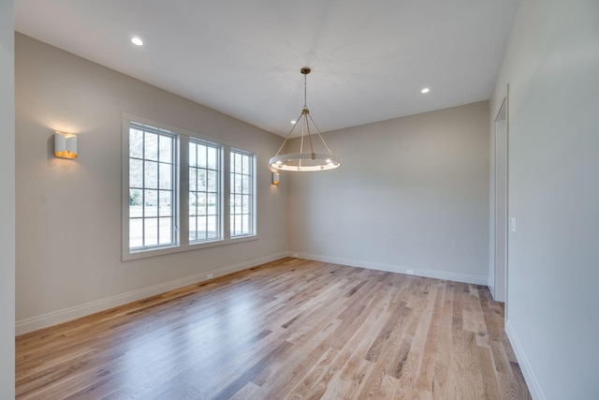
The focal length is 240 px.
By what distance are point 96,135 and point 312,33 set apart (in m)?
2.93

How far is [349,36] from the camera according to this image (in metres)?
2.57

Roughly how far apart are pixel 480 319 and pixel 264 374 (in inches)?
104

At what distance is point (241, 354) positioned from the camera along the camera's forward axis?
2.25m

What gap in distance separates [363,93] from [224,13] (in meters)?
2.36

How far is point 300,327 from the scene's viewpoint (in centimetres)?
276

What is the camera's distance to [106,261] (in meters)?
3.19

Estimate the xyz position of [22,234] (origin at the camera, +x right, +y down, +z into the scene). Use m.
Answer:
(-2.92, 0.37, 2.57)

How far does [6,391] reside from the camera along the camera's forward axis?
1231 mm

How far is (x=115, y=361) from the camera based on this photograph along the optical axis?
2.15m

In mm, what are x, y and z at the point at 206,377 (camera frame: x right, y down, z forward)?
(-743, 1418, 1943)

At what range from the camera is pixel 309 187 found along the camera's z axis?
6168mm

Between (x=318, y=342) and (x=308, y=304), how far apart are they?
0.93 meters

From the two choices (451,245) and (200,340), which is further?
(451,245)

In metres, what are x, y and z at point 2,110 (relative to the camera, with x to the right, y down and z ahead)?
(-1.48, -0.45, 1.22)

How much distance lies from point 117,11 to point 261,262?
4.71 m

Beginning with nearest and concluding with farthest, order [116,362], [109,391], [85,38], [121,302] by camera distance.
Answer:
1. [109,391]
2. [116,362]
3. [85,38]
4. [121,302]

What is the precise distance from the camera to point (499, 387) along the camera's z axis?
73.0 inches

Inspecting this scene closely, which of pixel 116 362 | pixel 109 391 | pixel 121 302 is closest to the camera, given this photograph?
pixel 109 391

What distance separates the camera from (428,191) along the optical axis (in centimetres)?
464

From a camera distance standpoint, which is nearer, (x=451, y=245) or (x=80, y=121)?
(x=80, y=121)

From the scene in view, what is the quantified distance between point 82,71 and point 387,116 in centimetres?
485

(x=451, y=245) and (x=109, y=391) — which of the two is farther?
(x=451, y=245)
